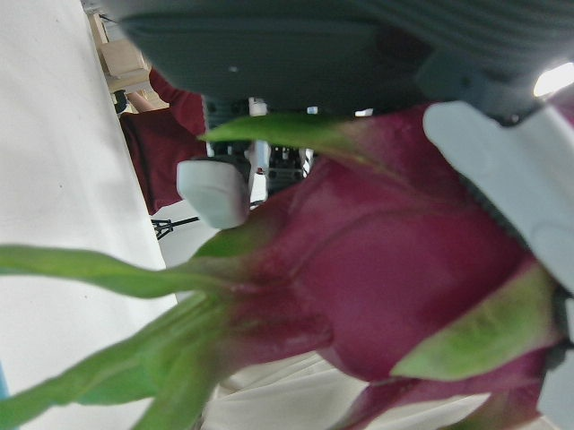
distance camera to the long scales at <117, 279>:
5 inches.
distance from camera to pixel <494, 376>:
4 inches.
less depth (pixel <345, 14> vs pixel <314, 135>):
Pixel <345, 14>.
